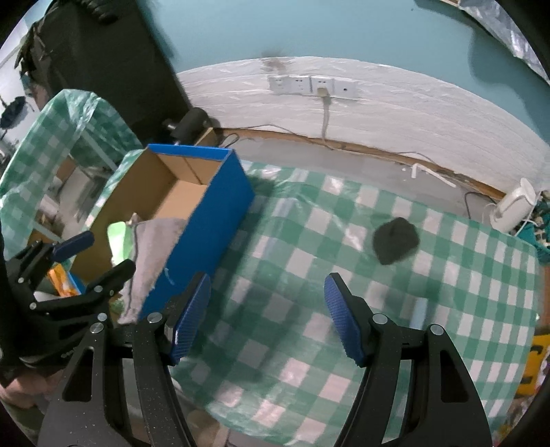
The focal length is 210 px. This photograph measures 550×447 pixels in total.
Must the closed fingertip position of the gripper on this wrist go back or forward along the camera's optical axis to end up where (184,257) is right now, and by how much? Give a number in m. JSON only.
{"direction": "forward", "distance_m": 0.109}

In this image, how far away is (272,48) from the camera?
56.4cm

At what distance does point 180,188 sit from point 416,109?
783 mm

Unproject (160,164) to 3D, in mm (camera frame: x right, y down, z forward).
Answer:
(-227, -125, 401)

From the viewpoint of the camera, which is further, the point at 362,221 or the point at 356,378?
the point at 362,221

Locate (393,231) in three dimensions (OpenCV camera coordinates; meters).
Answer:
(0.158, 0.011, 0.232)

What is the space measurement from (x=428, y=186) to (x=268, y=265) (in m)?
0.79

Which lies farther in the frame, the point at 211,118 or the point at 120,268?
the point at 211,118

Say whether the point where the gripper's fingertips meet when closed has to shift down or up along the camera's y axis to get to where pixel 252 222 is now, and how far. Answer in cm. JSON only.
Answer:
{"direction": "up", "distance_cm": 3.7}

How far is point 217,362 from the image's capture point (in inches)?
9.30

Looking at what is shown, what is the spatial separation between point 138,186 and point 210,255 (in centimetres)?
22.8

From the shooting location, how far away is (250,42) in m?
0.56

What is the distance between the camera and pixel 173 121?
2.921 ft

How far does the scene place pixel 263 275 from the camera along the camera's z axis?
28.0cm

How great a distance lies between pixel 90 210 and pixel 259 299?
58.87 inches

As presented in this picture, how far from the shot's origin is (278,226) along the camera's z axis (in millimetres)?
308

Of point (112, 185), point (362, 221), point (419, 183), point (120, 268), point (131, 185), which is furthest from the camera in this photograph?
point (419, 183)

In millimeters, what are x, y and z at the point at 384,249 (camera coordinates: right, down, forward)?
(151, 34, 240)

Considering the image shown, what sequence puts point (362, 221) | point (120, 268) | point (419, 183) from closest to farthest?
point (120, 268), point (362, 221), point (419, 183)

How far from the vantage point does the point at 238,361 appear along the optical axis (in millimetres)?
232

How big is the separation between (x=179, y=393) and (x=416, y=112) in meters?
0.97

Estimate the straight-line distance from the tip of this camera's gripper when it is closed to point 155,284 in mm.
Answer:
145

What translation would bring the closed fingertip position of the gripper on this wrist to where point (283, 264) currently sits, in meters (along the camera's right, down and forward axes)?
(0.022, 0.019, 0.154)

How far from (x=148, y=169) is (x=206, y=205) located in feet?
0.74

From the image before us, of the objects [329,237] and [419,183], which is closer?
[329,237]

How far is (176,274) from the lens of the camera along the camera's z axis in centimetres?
23.0

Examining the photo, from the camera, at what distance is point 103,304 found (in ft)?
0.36
